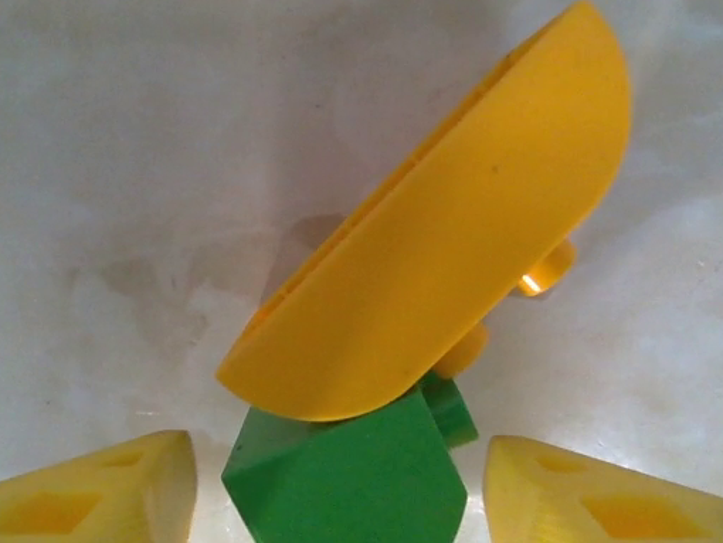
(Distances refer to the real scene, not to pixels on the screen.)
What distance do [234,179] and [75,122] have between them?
0.030 metres

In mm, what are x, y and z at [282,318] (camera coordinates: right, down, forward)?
(-10, 6, 71)

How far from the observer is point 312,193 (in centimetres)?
9.8

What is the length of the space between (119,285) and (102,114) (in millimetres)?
31

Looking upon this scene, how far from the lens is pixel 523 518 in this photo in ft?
0.257

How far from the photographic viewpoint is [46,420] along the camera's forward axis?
0.342 feet

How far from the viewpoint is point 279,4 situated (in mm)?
92

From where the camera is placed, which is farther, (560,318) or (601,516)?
(560,318)

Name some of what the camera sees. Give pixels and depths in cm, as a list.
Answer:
- smaller green brick (352, 495): 7.4 cm
- yellow-orange brick (444, 233): 6.9 cm

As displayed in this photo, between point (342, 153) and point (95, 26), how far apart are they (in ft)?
0.157

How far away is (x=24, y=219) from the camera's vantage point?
0.321 feet

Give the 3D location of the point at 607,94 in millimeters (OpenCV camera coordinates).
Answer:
(29, -21, 66)

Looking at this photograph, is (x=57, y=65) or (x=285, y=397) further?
(x=57, y=65)

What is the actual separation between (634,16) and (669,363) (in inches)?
2.43

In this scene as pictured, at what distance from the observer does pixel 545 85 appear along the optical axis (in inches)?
2.60

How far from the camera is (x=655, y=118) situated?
97 millimetres

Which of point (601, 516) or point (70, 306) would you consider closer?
point (601, 516)

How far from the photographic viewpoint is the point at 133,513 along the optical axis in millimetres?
67
